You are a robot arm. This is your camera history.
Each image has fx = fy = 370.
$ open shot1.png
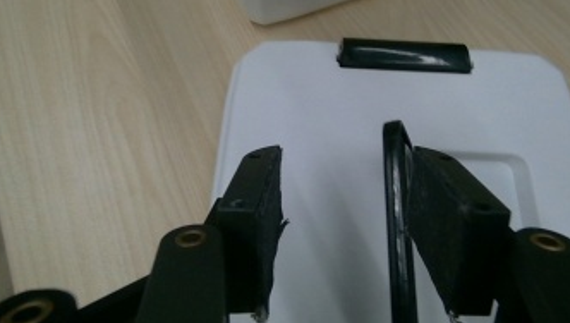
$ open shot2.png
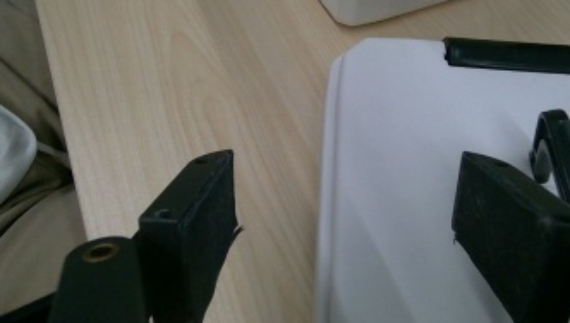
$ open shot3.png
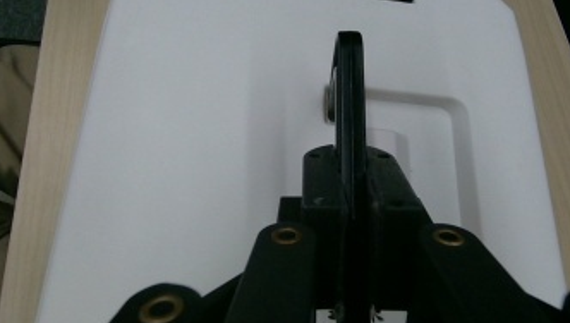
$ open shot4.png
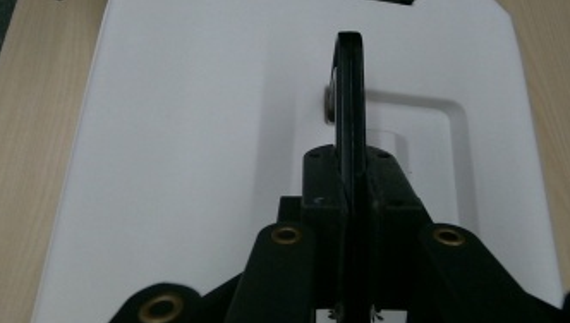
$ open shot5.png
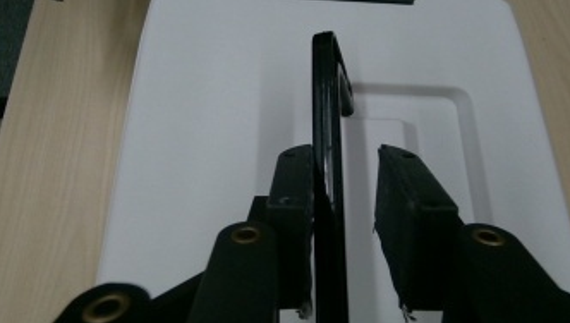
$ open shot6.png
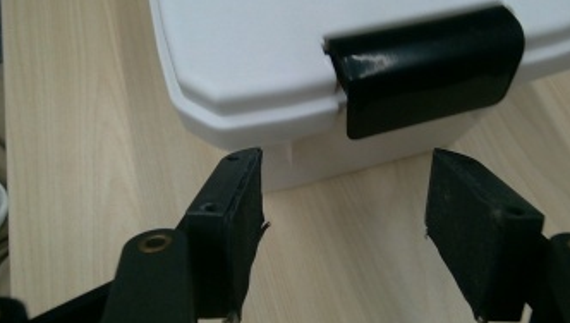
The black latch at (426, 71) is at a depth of 0.124 m.
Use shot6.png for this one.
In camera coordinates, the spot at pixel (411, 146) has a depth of 0.243 m.
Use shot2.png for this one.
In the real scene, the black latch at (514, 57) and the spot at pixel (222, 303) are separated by 0.174 m, point to point.
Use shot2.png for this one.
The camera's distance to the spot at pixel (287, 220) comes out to 0.170 m.
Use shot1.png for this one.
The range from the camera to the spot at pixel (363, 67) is 0.185 m.
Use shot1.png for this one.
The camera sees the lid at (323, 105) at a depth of 0.178 m.
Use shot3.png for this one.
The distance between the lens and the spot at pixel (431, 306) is 0.064 m.
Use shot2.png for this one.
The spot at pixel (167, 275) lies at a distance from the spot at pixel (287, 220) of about 0.102 m.
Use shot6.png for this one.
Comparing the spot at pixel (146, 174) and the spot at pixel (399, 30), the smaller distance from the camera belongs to the spot at pixel (399, 30).
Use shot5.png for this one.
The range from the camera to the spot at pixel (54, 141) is 0.292 m.
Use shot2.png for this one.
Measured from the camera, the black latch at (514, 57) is 0.170 m away.
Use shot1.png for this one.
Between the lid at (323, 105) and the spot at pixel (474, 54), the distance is 0.087 m.
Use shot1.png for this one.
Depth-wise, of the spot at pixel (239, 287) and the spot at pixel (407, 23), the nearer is the spot at pixel (239, 287).
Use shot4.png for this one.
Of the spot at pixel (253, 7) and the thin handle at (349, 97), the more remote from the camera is the spot at pixel (253, 7).
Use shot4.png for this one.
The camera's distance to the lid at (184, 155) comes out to 0.111 m.
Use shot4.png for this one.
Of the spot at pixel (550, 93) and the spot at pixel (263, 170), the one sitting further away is the spot at pixel (550, 93).
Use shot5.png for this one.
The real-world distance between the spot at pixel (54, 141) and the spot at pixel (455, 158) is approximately 0.283 m.
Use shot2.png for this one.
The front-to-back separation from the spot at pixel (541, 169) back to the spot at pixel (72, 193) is 0.150 m.
